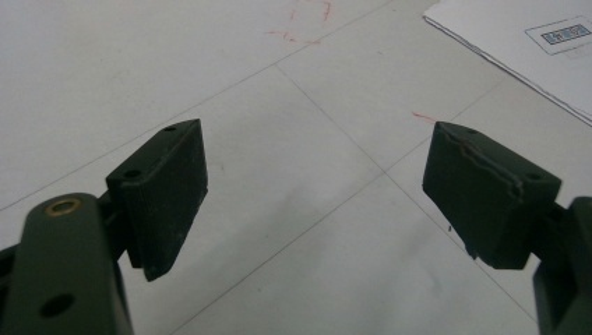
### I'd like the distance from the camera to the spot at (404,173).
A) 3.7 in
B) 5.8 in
B

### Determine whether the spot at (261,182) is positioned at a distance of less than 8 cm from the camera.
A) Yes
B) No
B

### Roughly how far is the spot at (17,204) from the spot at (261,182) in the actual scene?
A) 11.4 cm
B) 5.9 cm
A

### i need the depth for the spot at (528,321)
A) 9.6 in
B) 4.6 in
B

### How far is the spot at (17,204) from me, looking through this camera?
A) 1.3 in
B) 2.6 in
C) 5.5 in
C

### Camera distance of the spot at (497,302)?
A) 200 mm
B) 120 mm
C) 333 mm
B

